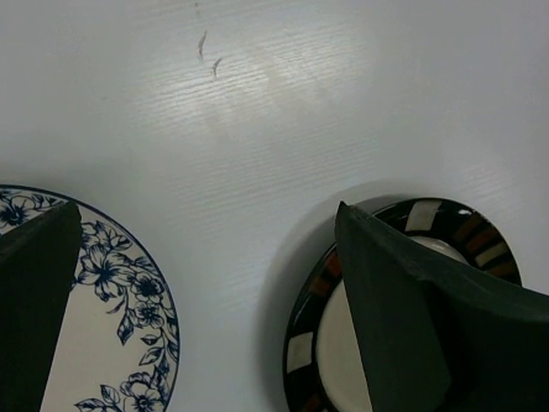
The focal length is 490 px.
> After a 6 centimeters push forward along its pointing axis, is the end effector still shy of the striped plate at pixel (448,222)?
yep
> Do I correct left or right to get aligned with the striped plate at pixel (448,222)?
right
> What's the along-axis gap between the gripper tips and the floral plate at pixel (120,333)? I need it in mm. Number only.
32
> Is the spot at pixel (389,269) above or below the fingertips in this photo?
below
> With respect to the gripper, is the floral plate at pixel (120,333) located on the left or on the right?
left
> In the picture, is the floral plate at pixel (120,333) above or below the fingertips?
below
